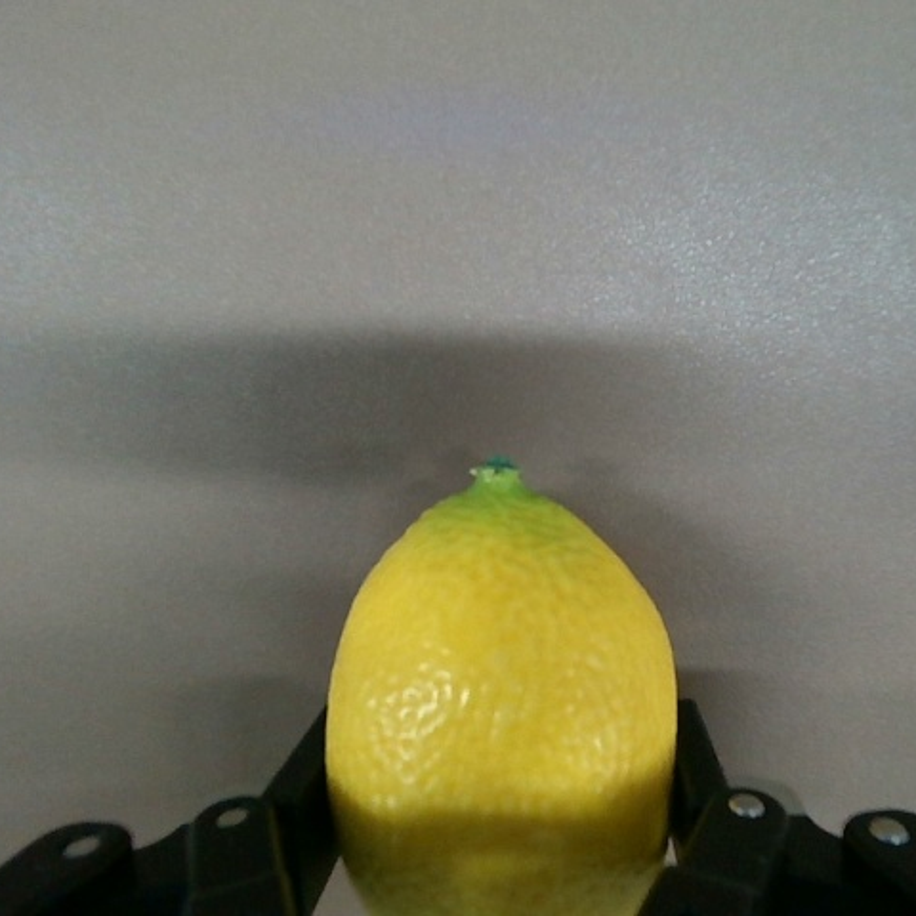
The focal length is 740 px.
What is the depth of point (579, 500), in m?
0.157
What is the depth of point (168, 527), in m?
0.161
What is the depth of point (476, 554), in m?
0.120
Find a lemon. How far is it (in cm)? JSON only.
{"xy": [502, 705], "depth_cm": 10.8}
